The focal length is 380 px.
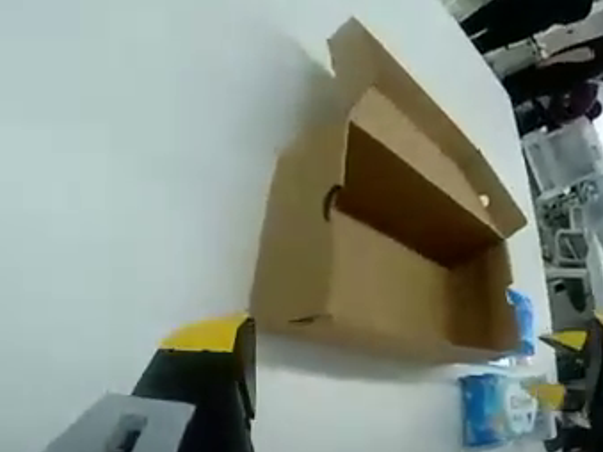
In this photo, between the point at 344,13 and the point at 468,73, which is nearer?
the point at 344,13

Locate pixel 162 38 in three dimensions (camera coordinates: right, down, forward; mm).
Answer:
(-129, -147, 278)

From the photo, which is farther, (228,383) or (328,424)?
(328,424)

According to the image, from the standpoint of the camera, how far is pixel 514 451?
464 millimetres

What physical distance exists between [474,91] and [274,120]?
26.28 inches

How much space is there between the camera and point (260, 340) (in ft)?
0.915

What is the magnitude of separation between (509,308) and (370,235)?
192 millimetres

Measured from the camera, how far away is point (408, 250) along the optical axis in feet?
1.409

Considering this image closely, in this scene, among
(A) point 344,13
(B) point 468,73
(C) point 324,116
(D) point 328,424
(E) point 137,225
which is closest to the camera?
(E) point 137,225

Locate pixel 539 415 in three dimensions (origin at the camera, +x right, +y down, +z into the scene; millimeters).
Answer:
(344, 327, 461)

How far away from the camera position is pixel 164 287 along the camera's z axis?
24.3cm

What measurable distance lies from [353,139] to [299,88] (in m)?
0.123

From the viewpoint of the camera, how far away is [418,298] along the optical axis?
0.418m

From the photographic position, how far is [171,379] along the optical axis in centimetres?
8.2

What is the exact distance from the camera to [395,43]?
568mm

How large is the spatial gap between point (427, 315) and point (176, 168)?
0.317 m

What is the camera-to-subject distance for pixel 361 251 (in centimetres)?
37.8

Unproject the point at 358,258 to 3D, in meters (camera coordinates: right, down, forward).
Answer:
(0.056, 0.033, 0.371)

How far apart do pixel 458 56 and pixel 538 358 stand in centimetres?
73.4

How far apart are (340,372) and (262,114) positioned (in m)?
0.241

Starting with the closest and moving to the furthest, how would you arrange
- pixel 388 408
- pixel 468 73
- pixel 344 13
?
1. pixel 388 408
2. pixel 344 13
3. pixel 468 73

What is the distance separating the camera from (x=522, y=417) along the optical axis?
1.270 ft

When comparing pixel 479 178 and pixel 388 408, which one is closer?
pixel 388 408
